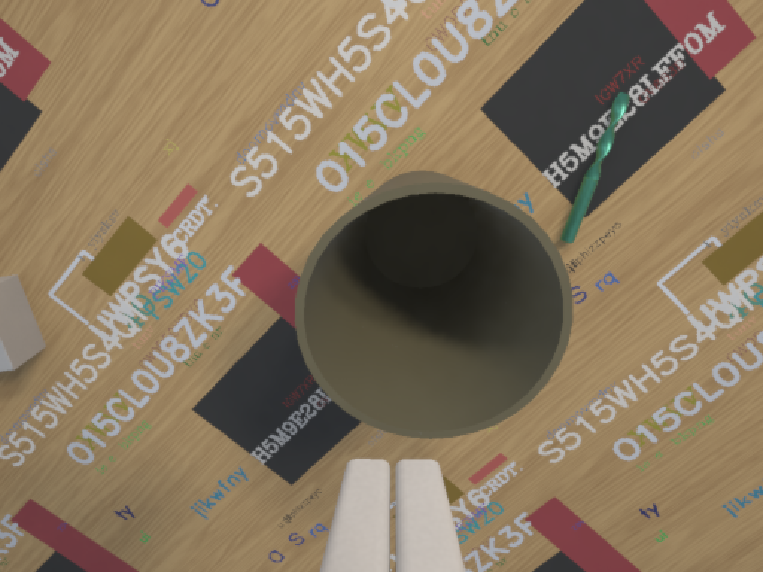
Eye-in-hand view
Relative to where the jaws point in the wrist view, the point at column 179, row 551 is 0.22 meters down.
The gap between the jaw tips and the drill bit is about 0.22 meters.
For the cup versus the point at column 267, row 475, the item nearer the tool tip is the cup.
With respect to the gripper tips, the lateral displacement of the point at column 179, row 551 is 0.13 meters to the left.
